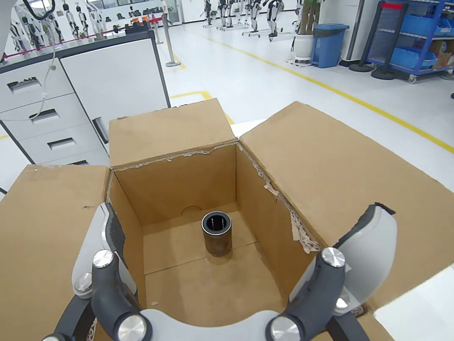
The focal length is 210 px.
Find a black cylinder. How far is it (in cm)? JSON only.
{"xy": [216, 237], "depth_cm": 33.9}
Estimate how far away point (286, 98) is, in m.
2.32
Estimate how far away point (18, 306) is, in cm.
16.9
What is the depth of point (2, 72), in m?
0.71
